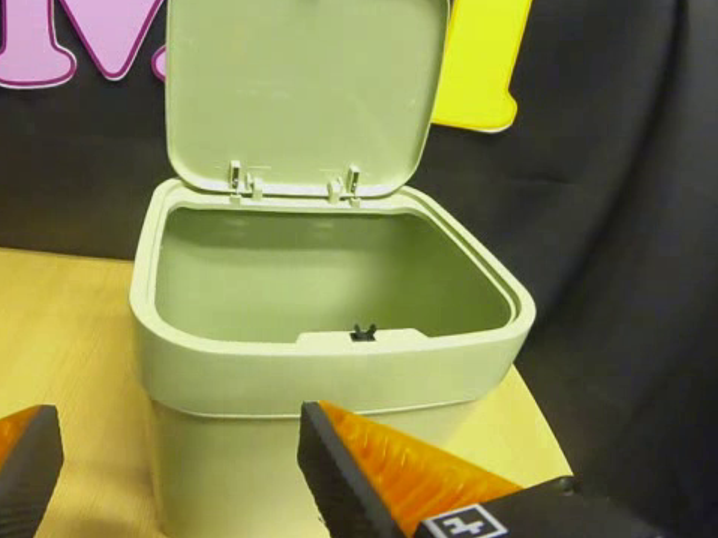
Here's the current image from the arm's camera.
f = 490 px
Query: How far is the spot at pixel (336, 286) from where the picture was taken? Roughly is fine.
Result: 43 centimetres
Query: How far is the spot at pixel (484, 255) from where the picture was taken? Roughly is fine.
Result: 28 centimetres
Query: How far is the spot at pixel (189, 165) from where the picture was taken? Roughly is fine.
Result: 31 centimetres
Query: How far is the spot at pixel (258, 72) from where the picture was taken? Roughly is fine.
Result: 28 centimetres
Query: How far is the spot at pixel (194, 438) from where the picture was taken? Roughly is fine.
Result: 21 centimetres
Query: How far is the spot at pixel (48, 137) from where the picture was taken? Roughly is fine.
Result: 48 centimetres
